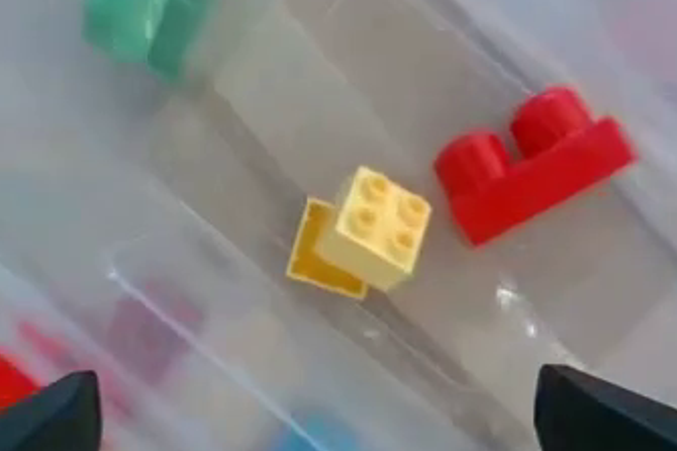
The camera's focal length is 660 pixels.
> If the gripper swept sideways toward the red two-stud block near (x=578, y=148), which of its sides, left or right, would the gripper reach first, as seen from the camera?
a) left
b) right
a)
> To drag the green block near (x=146, y=13) toward the centre of the photo, which way should it be pulled, left or right?
a) left
b) right
b)
> Which way should the camera turn, right or left, for the green block near (x=146, y=13) to still be visible after whatever is at the centre of the current view has left the frame?
a) left
b) right
a)
> Using top-left origin pixel coordinates, which of the pale yellow block near (x=370, y=239) or the red two-stud block near (x=578, y=148) has the minimum vertical coordinate?
a) the red two-stud block
b) the pale yellow block
a)
> Suppose the photo is turned upside down. Does the red two-stud block near (x=578, y=148) end up nearer the top than the green block near (x=146, y=13)?
a) no
b) yes
b)
> Seen from the camera, does reaching the pale yellow block near (x=370, y=239) from its right put the hand between the red two-stud block near (x=578, y=148) and the pale yellow block near (x=370, y=239)?
a) no
b) yes
b)
